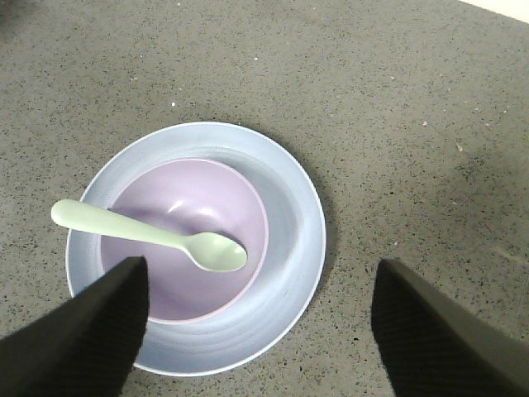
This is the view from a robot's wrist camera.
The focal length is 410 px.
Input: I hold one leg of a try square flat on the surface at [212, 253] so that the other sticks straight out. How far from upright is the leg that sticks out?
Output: 27 deg.
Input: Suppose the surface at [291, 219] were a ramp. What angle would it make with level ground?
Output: 25 deg.
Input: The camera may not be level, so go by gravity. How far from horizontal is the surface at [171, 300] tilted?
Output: 55 deg.
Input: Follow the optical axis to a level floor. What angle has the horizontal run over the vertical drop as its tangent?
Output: 24 deg.
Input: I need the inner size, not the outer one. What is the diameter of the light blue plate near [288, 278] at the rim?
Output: 0.212m.
